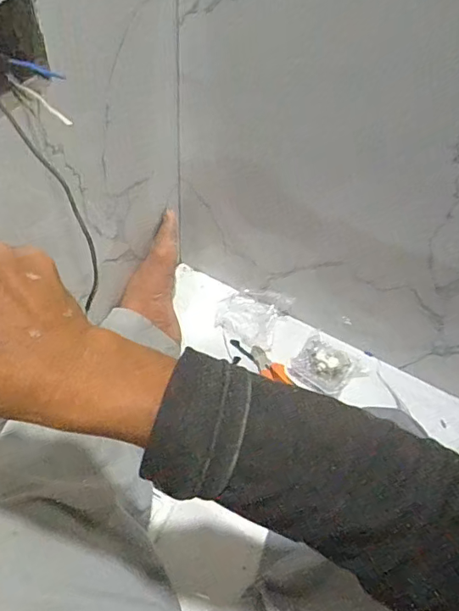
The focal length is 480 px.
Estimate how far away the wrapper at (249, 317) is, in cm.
80.8
